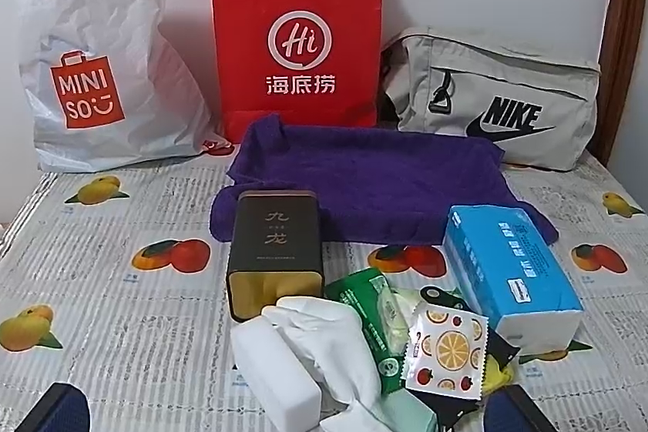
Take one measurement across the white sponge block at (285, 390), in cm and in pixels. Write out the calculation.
True size ~ 9.0 cm
Endpoints: (243, 323), (310, 429)
Size in pixels = sqrt((310 - 243)**2 + (429 - 323)**2) = 125 px
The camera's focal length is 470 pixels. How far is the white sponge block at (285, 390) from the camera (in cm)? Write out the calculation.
Distance = focal length * true size / size in pixels = 470 * 9.0 / 125 = 33.8 cm
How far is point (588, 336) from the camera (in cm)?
39.0
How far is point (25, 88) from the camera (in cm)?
54.8
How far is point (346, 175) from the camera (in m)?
0.601
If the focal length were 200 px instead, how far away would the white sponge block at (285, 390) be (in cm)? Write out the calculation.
Distance = focal length * true size / size in pixels = 200 * 9.0 / 125 = 14.4 cm
